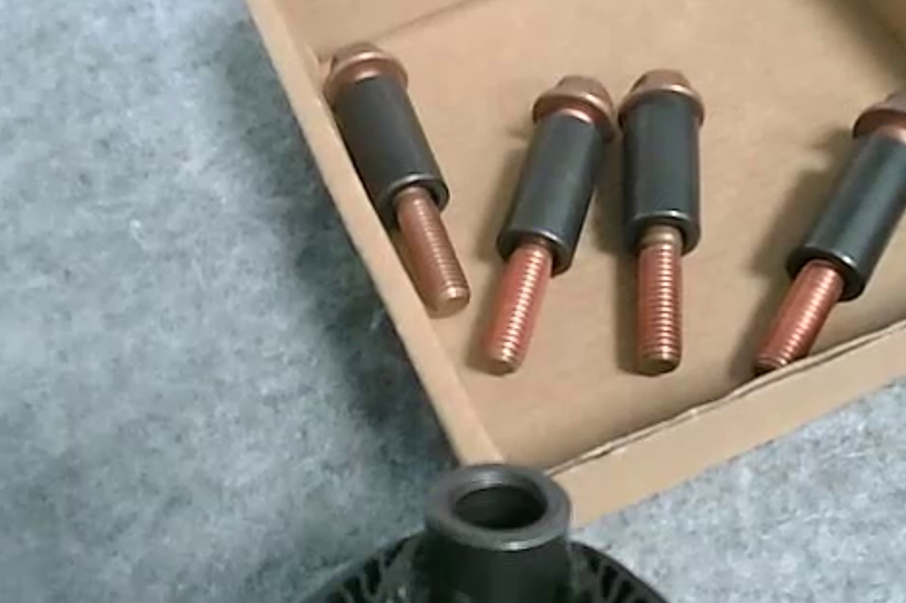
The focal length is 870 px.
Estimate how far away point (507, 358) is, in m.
0.176
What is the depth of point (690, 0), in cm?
22.7
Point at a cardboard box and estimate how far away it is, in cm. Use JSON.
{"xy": [794, 29], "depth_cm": 22.0}
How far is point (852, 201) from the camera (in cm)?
17.8
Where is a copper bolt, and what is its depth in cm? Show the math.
Location: (661, 242)
Opposite edges: (658, 374), (661, 227)
Size in the image = sqrt((661 - 658)**2 + (374 - 227)**2) = 147 px
Actual size ~ 3.2 cm
Distance = focal length * actual size / size in the image = 870 * 3.2 / 147 = 18.9 cm
